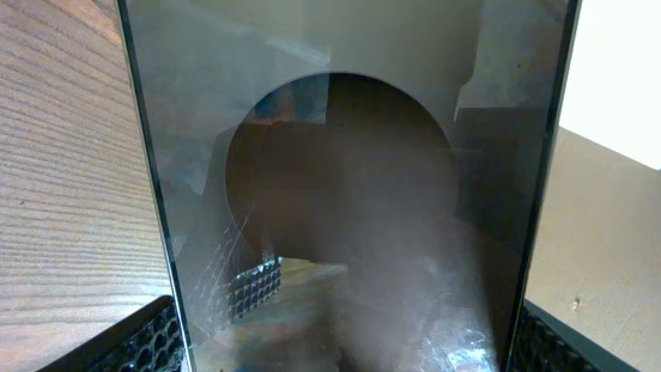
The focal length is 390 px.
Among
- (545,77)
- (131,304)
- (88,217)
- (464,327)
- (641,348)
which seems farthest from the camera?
(641,348)

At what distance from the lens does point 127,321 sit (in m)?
0.08

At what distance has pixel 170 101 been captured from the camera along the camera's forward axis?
0.246 ft

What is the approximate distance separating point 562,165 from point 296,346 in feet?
2.71

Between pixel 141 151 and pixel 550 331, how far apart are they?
0.22m

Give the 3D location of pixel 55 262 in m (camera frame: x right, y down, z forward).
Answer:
(-0.156, 0.044, 0.226)

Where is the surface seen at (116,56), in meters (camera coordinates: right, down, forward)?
(-0.102, -0.062, 0.188)

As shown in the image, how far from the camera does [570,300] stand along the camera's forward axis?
704 millimetres

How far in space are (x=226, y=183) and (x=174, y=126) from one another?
0.01 m

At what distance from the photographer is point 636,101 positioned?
1.864 ft

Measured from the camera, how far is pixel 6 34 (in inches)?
6.00

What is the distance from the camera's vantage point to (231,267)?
0.288 feet

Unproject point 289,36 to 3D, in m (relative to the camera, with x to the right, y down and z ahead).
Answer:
(-0.007, -0.027, 0.069)

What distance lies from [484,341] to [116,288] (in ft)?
0.88

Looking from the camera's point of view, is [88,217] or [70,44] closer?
[70,44]

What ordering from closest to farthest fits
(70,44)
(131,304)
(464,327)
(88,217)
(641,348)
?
(464,327)
(70,44)
(88,217)
(131,304)
(641,348)

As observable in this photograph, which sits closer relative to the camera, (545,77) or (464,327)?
(545,77)

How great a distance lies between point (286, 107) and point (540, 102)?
47 mm

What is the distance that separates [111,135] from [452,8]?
0.20m

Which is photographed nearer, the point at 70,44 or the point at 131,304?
the point at 70,44

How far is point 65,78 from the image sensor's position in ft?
0.58

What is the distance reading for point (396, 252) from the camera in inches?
3.26

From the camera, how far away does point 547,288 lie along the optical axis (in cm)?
72.3
